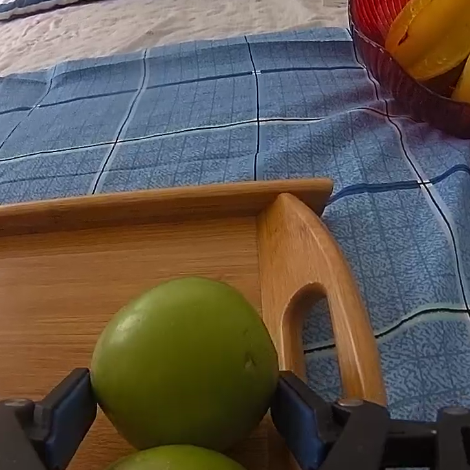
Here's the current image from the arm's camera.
**Width of the green fruit located at <184, 365> greater than 30 mm? Reply YES or NO.**
YES

**How far is the green fruit located at <184, 365> from me, looking through this camera? Use mm.**
117 mm

**Please tell me the depth of the red bowl located at <375, 2> as seen from the camera. Use mm.**
363 mm

